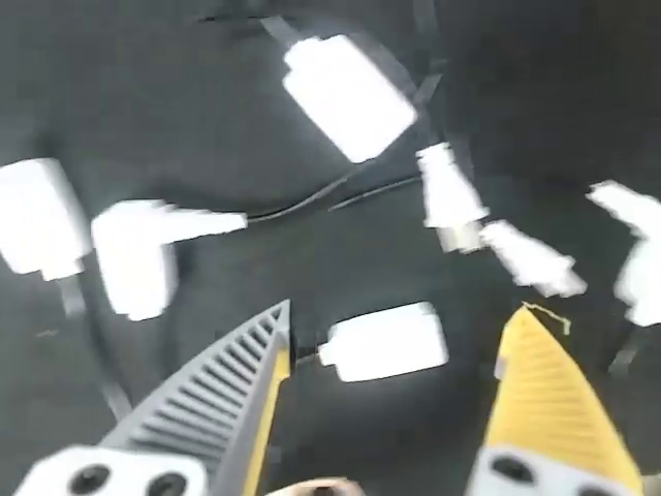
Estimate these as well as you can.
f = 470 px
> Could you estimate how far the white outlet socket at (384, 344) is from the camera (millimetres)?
about 242 millimetres
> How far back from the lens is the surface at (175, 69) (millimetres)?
about 217 millimetres
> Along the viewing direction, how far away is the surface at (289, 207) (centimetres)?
about 24 centimetres
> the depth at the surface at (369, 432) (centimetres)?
about 27 centimetres
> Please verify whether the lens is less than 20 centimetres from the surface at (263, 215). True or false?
false
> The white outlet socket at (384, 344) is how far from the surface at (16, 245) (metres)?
about 0.18 metres
